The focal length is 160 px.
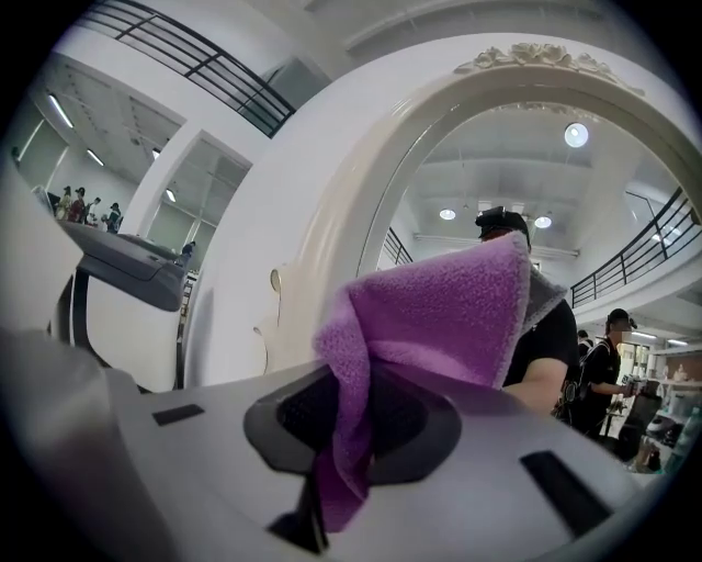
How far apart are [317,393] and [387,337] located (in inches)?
1.94

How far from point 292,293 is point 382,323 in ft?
0.242

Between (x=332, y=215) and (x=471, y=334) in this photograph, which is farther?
(x=332, y=215)

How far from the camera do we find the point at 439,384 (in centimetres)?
6.2

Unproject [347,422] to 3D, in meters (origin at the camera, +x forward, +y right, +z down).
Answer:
(0.089, -0.005, 0.093)

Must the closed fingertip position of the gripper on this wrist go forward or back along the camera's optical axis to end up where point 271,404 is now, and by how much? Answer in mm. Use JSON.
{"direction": "back", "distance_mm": 58}

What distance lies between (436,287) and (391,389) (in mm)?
57

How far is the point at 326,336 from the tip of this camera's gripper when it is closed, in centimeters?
3.2

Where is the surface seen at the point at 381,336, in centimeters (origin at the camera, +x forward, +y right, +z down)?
(9.5, 1.6, 3.4)

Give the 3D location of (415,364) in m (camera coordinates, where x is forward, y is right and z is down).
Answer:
(0.086, 0.035, 0.049)

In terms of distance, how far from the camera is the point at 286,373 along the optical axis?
0.256 ft

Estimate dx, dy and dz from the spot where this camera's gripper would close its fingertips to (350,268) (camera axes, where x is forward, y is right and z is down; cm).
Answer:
(2.2, 0.4, -6.2)

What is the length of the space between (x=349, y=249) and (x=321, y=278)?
0.032 meters

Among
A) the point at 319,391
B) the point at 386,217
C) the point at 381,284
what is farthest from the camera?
the point at 386,217

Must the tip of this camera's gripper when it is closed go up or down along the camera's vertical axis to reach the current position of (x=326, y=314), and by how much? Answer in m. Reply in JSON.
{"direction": "up", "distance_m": 0.030}

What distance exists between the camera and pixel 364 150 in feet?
0.468

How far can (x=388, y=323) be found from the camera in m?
0.095

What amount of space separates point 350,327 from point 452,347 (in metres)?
0.058

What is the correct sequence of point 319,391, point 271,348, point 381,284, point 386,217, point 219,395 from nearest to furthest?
1. point 219,395
2. point 319,391
3. point 381,284
4. point 271,348
5. point 386,217

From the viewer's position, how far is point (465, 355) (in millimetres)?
78

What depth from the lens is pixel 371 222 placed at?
14.4 centimetres

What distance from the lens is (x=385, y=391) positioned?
0.076m

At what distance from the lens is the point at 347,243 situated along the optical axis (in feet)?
0.413

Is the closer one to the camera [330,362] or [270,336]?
[330,362]

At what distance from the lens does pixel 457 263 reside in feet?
0.246

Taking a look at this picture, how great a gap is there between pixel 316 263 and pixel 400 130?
0.527 feet
